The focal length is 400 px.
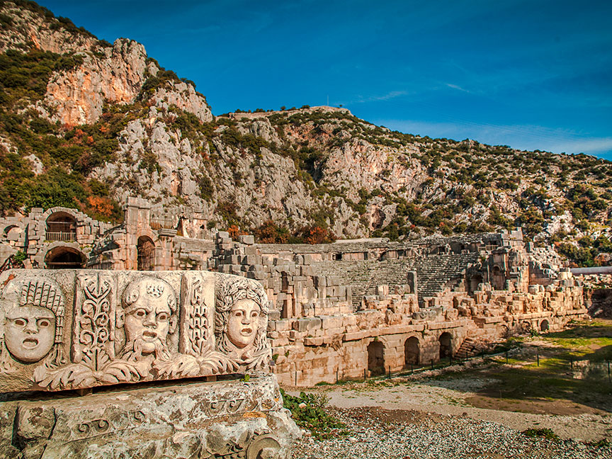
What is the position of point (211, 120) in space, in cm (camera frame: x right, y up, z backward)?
(-1348, 1550, -5642)

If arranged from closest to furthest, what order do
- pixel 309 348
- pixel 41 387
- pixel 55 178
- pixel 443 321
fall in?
pixel 41 387 → pixel 309 348 → pixel 443 321 → pixel 55 178

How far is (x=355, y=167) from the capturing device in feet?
215

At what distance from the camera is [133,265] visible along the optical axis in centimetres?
1685

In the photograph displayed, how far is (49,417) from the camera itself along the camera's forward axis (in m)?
3.74

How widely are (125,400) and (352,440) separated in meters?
3.27

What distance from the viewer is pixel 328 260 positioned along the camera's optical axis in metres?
31.3

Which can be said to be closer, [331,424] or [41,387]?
[41,387]

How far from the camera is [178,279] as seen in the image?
460 centimetres

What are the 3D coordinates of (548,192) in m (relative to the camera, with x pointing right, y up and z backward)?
(35.42, 5.43, -57.53)

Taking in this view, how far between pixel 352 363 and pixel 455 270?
15.9 meters

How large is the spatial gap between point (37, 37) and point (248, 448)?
60548mm

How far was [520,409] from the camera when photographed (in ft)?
25.2

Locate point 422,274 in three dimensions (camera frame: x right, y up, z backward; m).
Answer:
(7.72, -2.98, -26.15)

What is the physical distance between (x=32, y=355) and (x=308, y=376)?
738cm

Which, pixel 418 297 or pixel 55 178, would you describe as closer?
pixel 418 297

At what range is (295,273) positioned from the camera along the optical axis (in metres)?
13.1

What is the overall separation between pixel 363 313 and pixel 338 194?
4838cm

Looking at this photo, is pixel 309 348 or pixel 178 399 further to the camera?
pixel 309 348

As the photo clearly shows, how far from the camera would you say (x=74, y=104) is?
140 ft

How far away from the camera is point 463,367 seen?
1148 centimetres

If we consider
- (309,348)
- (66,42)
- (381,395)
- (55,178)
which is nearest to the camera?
(381,395)

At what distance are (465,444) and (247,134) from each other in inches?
2143
